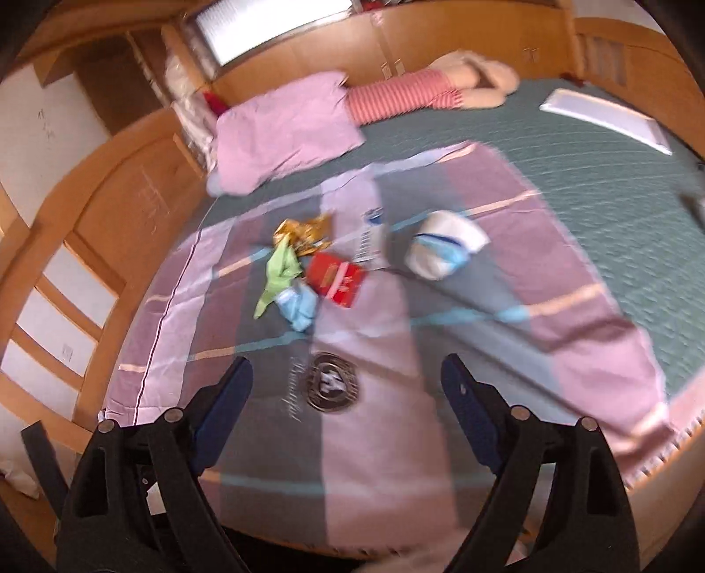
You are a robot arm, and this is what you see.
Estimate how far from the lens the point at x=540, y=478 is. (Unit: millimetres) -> The camera is 152 mm from the point at x=540, y=478.
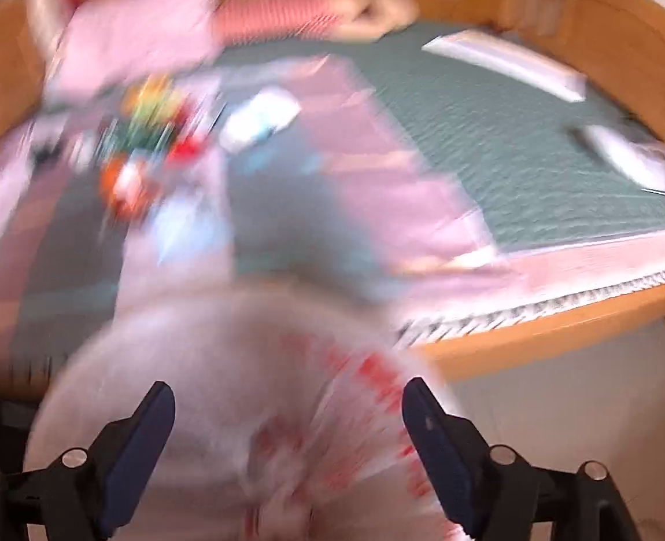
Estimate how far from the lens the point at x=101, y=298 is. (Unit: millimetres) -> The camera is 310 mm from the point at x=101, y=298.
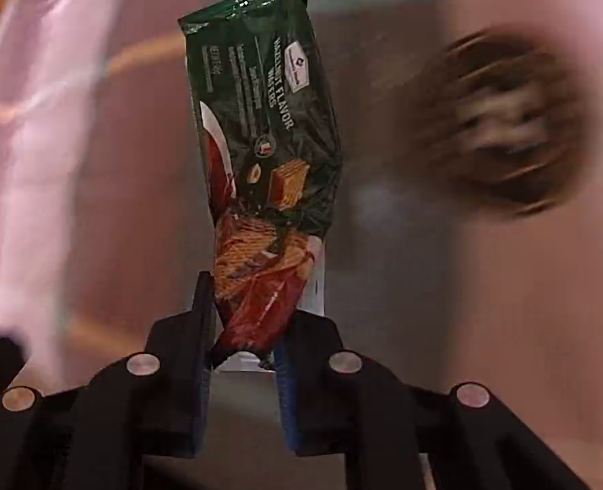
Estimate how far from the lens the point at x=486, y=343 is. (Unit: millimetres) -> The camera is 148 mm from the point at x=486, y=343.
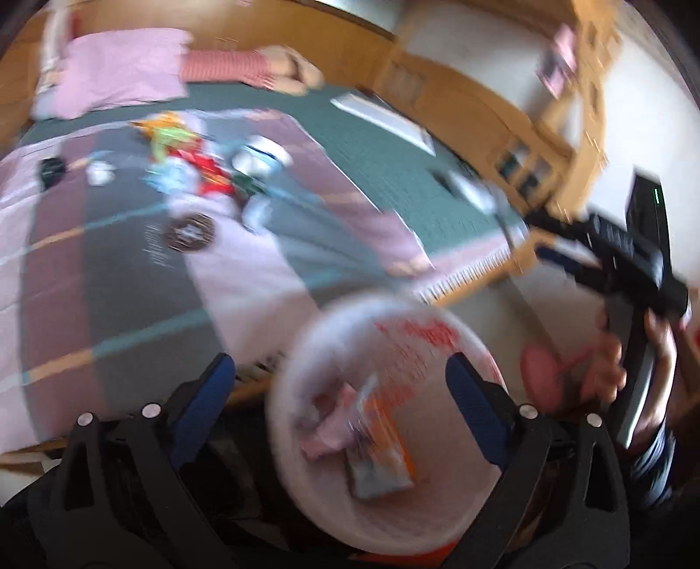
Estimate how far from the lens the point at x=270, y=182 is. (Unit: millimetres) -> The camera is 458 mm from the point at x=270, y=182.
